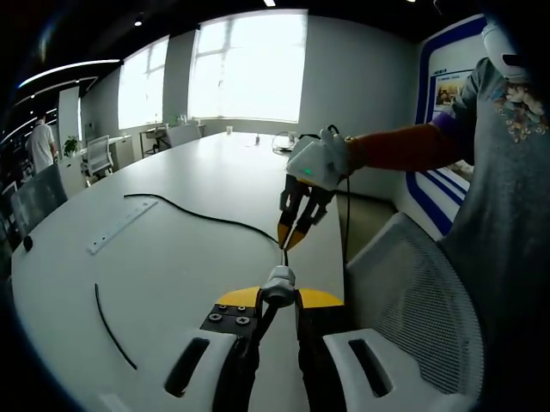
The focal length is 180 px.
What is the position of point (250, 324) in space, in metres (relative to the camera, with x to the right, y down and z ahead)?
(-0.013, 0.054, 0.070)

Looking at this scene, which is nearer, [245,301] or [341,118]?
[245,301]

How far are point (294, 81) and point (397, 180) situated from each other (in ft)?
6.539

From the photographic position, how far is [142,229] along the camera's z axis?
387mm

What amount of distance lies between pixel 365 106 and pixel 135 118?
15.527 ft

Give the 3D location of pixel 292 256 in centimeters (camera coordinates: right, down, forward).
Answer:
(3.1, 10.3, 37.6)

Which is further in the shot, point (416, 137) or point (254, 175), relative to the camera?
point (254, 175)

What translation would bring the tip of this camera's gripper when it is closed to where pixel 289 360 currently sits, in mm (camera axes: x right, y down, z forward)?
(12, 155, 72)

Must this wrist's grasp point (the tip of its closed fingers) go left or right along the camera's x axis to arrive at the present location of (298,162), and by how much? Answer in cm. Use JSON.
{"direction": "right", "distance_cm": 2.2}

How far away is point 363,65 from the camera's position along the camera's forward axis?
1.584m

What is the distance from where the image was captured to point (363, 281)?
0.969ft

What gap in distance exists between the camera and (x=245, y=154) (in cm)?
108.8

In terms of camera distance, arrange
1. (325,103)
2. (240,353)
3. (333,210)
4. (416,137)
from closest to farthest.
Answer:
(240,353)
(416,137)
(333,210)
(325,103)

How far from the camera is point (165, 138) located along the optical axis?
2.563m

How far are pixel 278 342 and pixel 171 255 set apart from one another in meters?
0.278

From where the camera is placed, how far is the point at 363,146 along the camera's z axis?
10.79 inches

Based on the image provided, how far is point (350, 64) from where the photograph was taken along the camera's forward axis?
1636 millimetres

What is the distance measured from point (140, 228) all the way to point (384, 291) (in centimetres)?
57.3

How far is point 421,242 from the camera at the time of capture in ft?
0.692

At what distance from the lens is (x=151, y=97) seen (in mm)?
2655

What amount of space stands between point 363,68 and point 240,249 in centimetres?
249.8

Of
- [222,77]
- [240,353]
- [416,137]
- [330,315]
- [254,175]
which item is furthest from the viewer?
[222,77]

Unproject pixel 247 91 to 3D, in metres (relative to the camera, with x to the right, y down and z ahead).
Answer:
(-0.450, -1.698, 2.242)

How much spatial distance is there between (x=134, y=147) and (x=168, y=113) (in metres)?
1.285

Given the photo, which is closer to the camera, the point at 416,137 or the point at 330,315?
the point at 330,315

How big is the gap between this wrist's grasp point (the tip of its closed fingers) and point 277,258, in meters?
0.257

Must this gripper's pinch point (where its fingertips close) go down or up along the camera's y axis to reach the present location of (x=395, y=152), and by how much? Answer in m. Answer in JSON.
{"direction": "up", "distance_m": 0.155}
